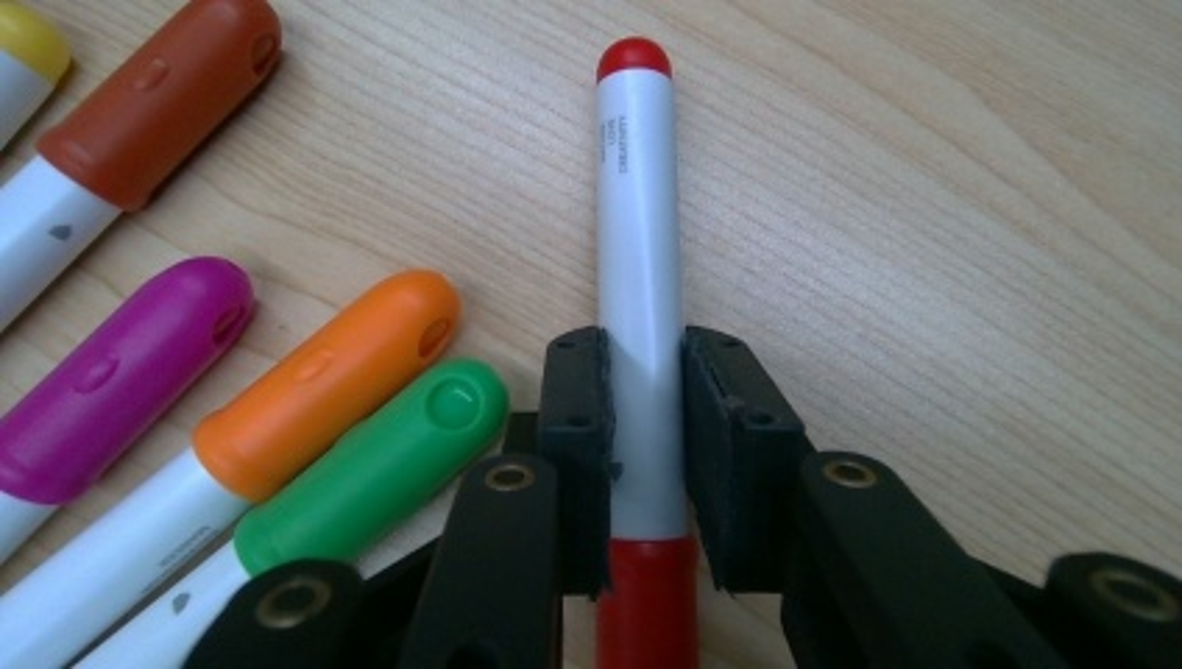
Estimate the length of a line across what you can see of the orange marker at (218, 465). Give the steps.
Physical size ≈ 1.4 cm
Endpoints: (193, 435), (250, 504)
Size in the image = √((250 - 193)² + (504 - 435)²) = 89 px
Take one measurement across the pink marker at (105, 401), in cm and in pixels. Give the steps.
Physical size ≈ 1.6 cm
Endpoints: (65, 360), (137, 433)
Size in the image = √((137 - 65)² + (433 - 360)²) = 103 px
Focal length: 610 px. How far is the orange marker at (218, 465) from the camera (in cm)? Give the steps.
Distance from the camera = focal length · physical size / size in the image = 610 · 1.4 / 89 = 9.6 cm
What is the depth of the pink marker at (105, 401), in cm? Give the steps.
Distance from the camera = focal length · physical size / size in the image = 610 · 1.6 / 103 = 9.5 cm
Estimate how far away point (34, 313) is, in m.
0.12
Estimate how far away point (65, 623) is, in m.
0.09
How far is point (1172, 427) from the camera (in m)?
0.11
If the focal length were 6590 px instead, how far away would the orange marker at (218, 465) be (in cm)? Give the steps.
Distance from the camera = focal length · physical size / size in the image = 6590 · 1.4 / 89 = 103.7 cm
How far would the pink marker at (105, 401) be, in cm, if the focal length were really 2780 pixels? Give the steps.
Distance from the camera = focal length · physical size / size in the image = 2780 · 1.6 / 103 = 43.2 cm
